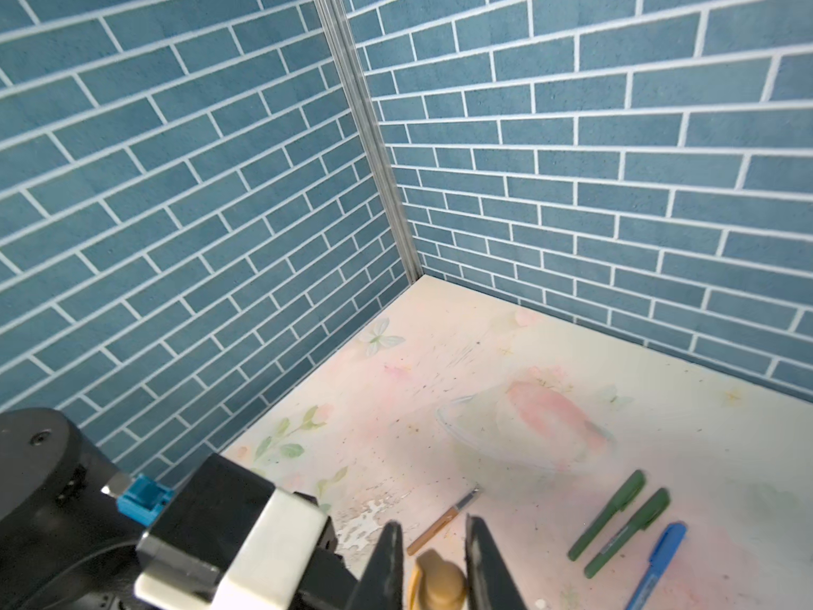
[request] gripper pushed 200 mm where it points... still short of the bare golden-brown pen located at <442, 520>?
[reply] Yes
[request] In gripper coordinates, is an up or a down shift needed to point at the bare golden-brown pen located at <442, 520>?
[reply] Down
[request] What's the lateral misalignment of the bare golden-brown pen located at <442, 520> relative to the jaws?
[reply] Right: 0.9 in
